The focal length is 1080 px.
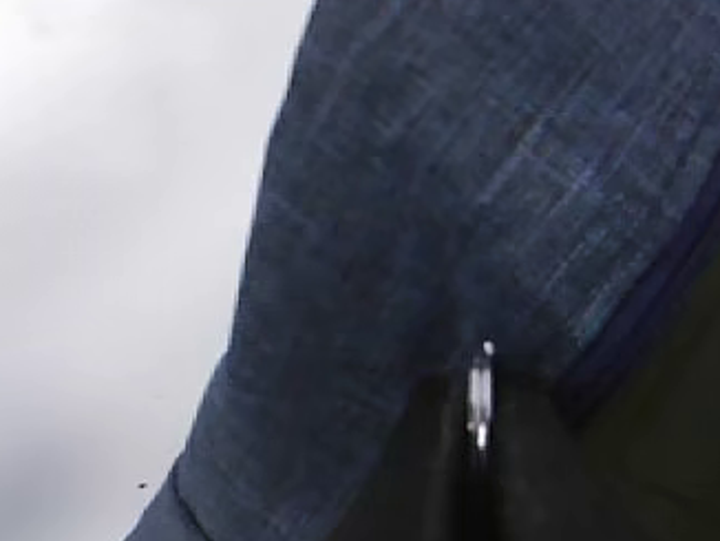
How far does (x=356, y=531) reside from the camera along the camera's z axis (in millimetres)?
87

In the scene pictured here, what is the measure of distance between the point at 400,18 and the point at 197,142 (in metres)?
0.23

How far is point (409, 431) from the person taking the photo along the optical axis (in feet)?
0.34

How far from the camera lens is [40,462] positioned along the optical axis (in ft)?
1.04

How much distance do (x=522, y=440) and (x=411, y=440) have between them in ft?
0.03

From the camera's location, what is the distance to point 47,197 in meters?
0.37

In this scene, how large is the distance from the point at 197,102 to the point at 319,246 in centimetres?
25.4

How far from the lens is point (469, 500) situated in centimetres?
10.7

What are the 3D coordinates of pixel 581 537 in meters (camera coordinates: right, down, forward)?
(0.017, 0.021, 0.084)

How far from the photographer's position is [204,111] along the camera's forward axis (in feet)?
1.30

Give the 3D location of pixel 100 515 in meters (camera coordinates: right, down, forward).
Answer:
(-0.069, 0.066, 0.309)

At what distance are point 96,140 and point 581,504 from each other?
1.062ft

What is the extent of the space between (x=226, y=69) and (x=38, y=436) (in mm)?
155

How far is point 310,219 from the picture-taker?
15.8 cm

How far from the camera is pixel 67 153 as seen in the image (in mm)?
383

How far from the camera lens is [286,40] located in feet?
1.38

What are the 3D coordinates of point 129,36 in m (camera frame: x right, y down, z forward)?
(-0.086, -0.088, 0.418)
